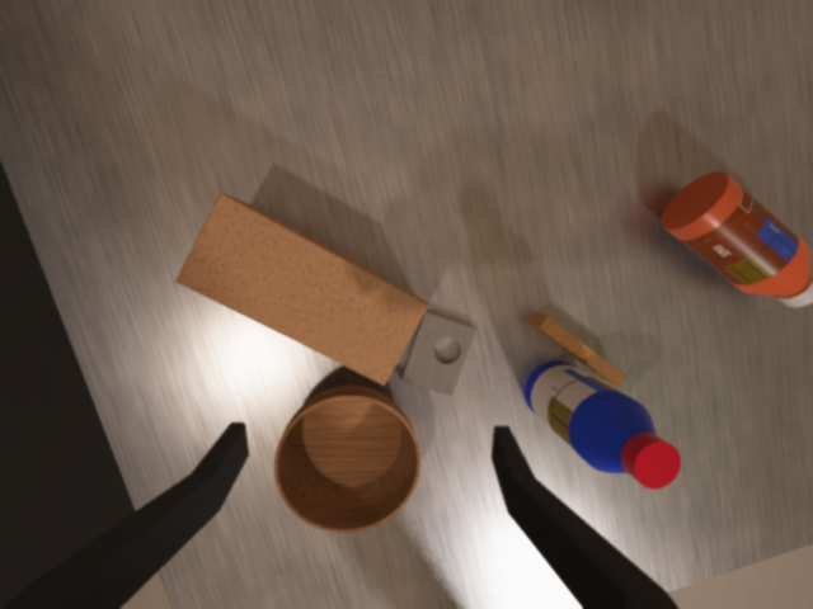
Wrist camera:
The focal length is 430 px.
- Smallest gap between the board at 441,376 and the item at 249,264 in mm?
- 14 mm
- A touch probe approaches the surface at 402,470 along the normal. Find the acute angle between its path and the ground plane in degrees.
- 13 degrees
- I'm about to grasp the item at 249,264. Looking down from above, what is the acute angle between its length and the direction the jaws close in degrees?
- 28 degrees
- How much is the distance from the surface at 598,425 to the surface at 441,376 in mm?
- 130 mm
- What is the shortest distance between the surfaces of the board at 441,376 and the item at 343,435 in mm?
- 18 mm
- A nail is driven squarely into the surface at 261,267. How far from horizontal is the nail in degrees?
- 90 degrees
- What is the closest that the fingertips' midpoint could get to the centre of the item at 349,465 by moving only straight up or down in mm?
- 94 mm
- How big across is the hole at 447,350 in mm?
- 23 mm
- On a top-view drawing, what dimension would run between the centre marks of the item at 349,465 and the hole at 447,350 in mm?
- 112 mm
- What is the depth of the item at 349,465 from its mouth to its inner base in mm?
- 46 mm
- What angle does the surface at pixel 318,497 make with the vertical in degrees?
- 12 degrees
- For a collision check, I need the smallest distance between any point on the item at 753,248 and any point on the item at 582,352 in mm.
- 117 mm
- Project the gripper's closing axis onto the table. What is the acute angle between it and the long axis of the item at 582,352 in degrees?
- 35 degrees
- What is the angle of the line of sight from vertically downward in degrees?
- 10 degrees
